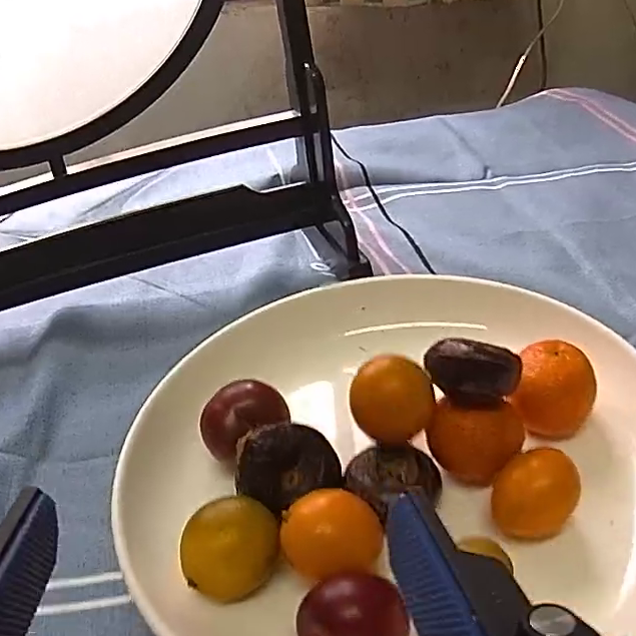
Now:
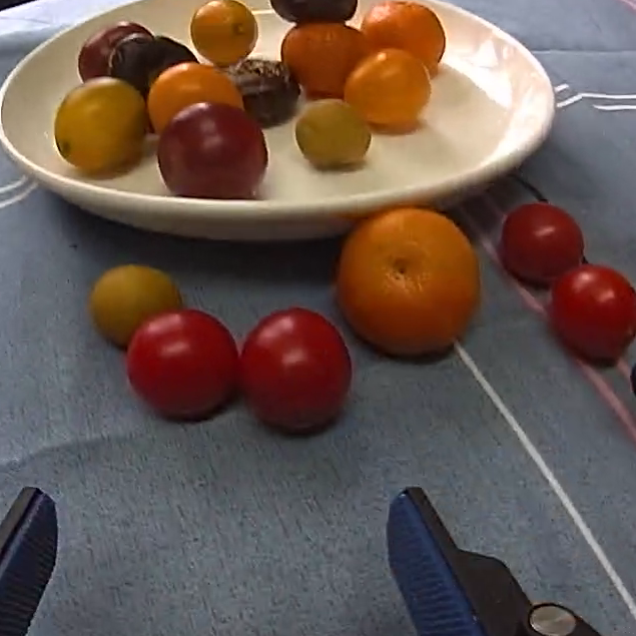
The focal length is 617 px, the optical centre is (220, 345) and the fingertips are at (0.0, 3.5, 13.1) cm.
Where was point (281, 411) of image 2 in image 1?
out of view
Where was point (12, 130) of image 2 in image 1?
[131, 522]
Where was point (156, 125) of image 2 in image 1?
[290, 558]
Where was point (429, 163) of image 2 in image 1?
[574, 588]
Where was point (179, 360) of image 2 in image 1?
out of view
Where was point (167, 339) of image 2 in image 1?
out of view
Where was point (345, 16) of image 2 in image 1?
[498, 397]
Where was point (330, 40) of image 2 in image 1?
[480, 434]
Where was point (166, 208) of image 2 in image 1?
out of view
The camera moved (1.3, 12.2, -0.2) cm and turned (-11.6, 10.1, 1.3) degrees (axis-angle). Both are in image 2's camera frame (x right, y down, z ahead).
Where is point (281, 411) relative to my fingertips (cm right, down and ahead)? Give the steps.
In image 1: out of view, so can't triangulate
Depth: about 16.0 cm
Right of the camera = (x - centre x) * depth / focal length = (281 - 220) * 16.0 / 617 = 1.6 cm
Down from the camera = (y - centre y) * depth / focal length = (411 - 345) * 16.0 / 617 = 1.7 cm
Offset = (right, down, depth) - fingertips = (1.6, 1.7, 16.0) - (0.0, 3.5, 13.1) = (1.6, -1.8, 2.9) cm
Is that point where the fingertips would close? no
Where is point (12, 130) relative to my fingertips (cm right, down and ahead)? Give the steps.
In image 1: (131, 522)
Lens distortion: too large to triangulate
Depth: about 23.9 cm
Right of the camera: about -8.8 cm
Down from the camera: about -9.1 cm
Offset = (right, down, depth) - fingertips = (-8.8, -9.1, 23.9) - (0.0, 3.5, 13.1) = (-8.8, -12.6, 10.8) cm
Is that point where the fingertips would close? no
